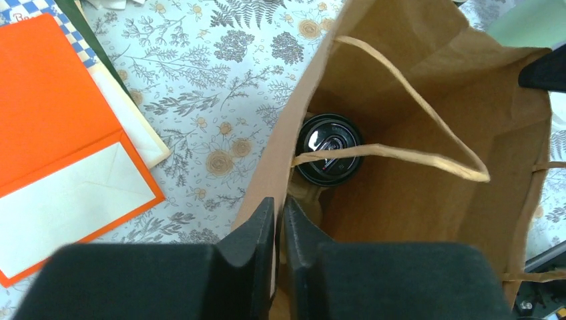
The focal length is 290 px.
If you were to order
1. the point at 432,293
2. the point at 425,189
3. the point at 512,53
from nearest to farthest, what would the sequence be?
the point at 432,293 < the point at 512,53 < the point at 425,189

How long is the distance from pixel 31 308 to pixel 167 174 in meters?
0.412

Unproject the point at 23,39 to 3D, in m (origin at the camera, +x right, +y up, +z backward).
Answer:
(-0.305, 0.145, -0.333)

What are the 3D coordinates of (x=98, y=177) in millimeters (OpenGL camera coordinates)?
(-244, -18, -374)

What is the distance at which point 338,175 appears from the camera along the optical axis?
1.063 ft

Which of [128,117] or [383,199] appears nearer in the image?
[383,199]

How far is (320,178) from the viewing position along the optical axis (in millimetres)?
325

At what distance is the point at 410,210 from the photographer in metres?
0.273

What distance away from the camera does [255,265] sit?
0.211ft

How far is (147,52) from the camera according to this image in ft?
1.451

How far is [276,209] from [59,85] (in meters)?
0.368

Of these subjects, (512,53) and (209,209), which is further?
(209,209)

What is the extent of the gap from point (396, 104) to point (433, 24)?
0.348 feet

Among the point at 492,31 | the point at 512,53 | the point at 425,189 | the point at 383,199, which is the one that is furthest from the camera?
the point at 492,31

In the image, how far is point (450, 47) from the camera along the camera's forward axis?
22.5cm

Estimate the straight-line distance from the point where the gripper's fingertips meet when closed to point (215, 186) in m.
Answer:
0.295

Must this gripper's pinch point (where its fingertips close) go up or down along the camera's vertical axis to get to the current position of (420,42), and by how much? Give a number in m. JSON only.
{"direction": "up", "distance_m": 0.116}

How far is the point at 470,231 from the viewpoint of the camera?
0.213 metres

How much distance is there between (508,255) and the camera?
0.614 ft

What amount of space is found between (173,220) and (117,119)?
157 mm

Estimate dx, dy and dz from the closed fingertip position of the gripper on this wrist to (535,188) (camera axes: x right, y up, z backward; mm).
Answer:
(166, 2, -36)

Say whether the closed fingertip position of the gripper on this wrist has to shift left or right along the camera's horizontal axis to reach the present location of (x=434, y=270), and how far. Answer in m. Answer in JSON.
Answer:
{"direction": "right", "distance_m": 0.019}

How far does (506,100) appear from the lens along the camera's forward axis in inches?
8.41

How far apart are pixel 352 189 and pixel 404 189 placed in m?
0.095

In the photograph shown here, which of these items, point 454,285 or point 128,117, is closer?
point 454,285

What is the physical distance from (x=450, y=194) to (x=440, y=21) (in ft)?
0.448

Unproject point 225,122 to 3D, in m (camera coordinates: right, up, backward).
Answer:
(-0.092, 0.064, -0.447)
